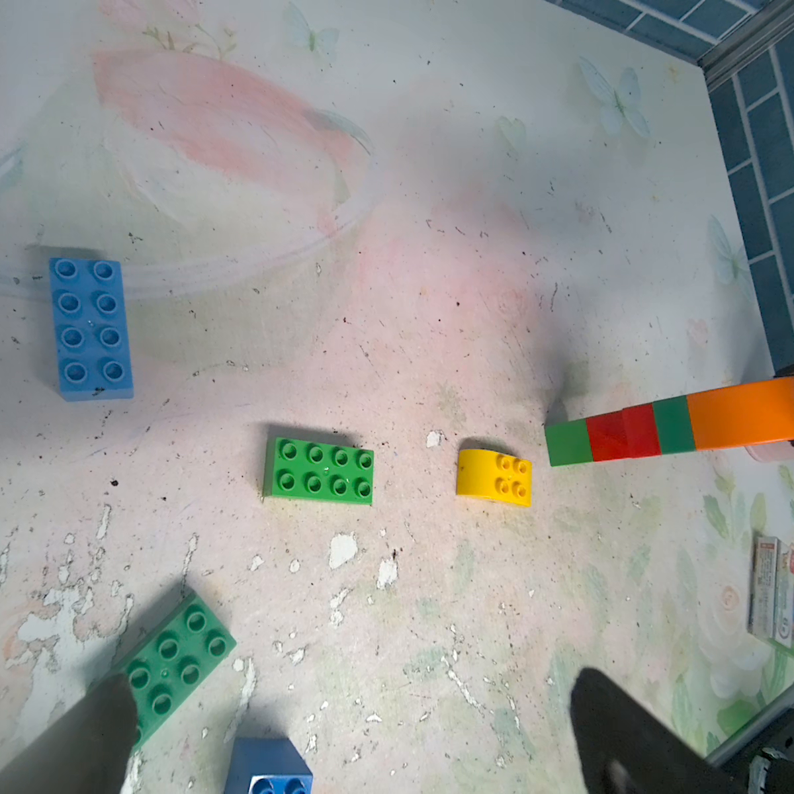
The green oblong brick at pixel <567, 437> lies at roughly 34.9 centimetres from the camera.
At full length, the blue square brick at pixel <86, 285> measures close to 6.5 centimetres.
